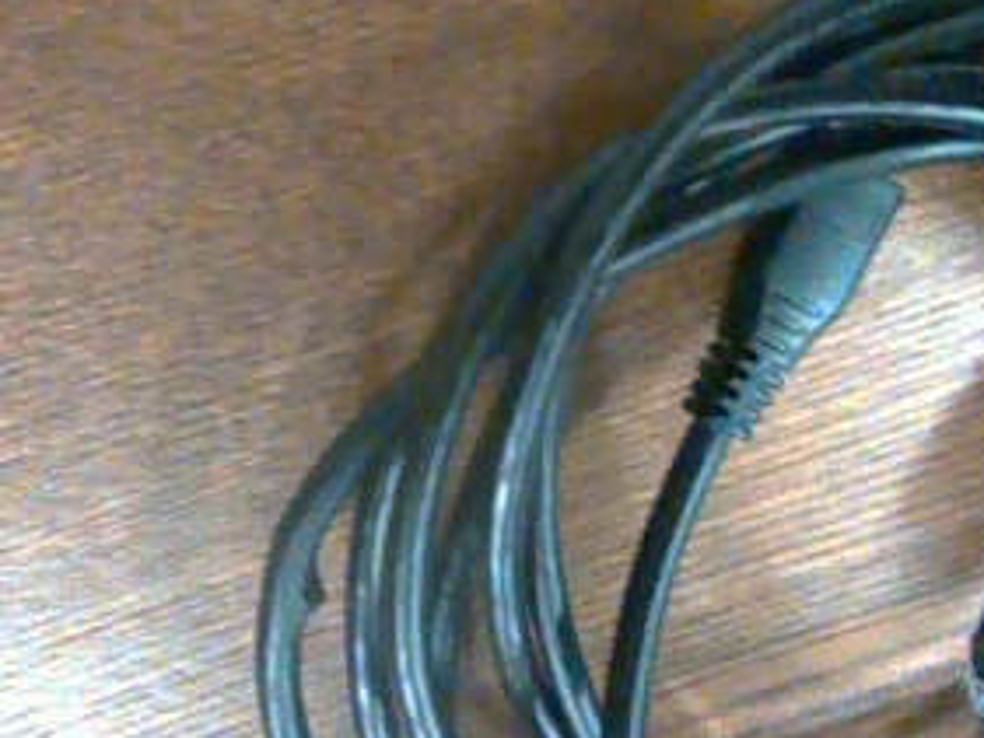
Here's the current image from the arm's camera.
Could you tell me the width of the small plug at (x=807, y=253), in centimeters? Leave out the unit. 1.4
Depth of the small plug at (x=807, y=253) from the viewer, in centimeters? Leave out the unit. 14.3
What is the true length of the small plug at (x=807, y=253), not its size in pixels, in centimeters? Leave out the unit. 3.4
